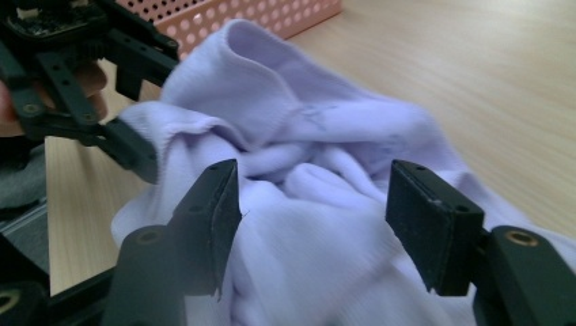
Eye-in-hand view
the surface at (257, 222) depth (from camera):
14cm
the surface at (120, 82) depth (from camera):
21cm
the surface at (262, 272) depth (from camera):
14cm
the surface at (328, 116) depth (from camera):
19cm
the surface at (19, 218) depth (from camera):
118cm
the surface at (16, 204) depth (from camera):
124cm
